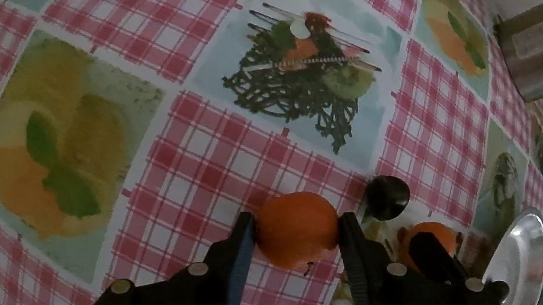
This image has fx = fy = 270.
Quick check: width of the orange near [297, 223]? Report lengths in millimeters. 35 millimeters
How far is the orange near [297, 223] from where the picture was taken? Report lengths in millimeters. 105 millimeters
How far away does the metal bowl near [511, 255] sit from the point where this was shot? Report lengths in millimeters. 219 millimeters
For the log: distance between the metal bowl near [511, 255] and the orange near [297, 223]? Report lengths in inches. 11.7 inches
